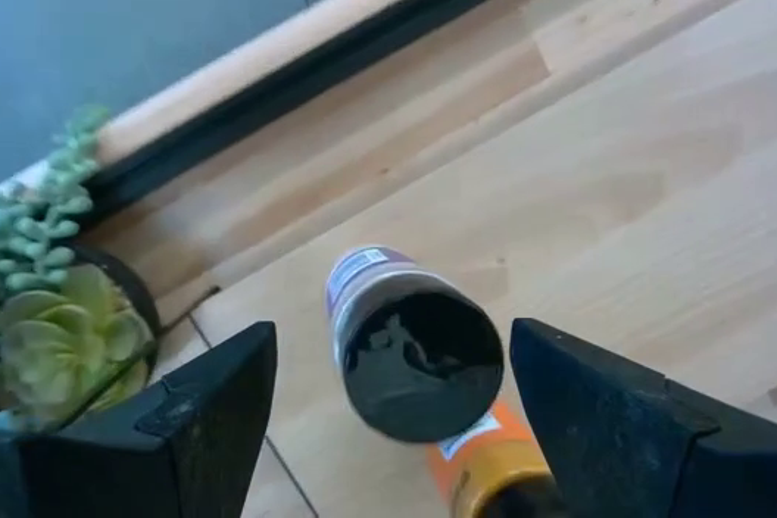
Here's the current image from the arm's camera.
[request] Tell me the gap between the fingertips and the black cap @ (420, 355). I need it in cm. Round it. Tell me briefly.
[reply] From the end effector fingertips to the black cap @ (420, 355) it is 2 cm.
